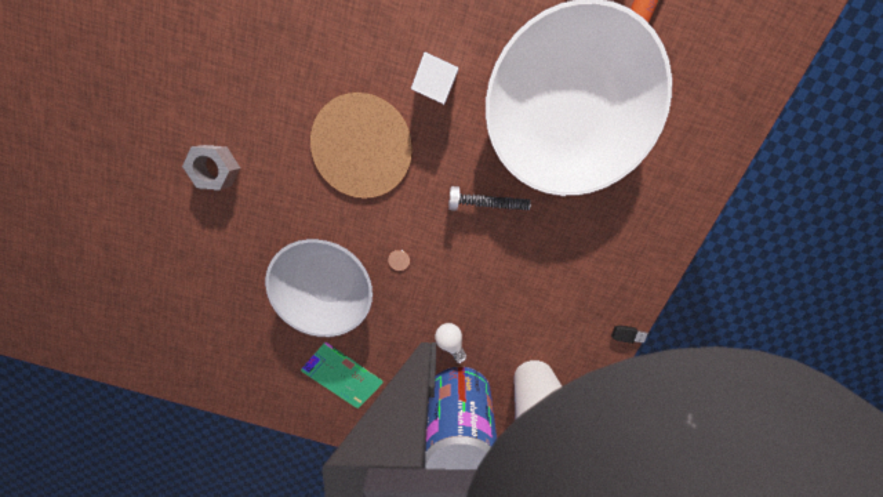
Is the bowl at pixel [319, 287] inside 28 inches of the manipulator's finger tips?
yes

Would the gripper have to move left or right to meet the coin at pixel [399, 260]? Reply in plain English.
Relative to the gripper, the coin at pixel [399, 260] is on the left.

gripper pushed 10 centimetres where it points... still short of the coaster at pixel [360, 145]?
yes

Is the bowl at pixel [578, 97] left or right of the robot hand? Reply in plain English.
Relative to my fingers, the bowl at pixel [578, 97] is on my right.

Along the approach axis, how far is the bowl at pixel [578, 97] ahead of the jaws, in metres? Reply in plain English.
Depth-wise, along the approach, the bowl at pixel [578, 97] lies in front of the fingers by 0.26 metres.

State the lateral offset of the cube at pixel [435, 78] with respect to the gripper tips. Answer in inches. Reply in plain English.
The lateral shift required before the jaws line up with the cube at pixel [435, 78] is 2 inches left.

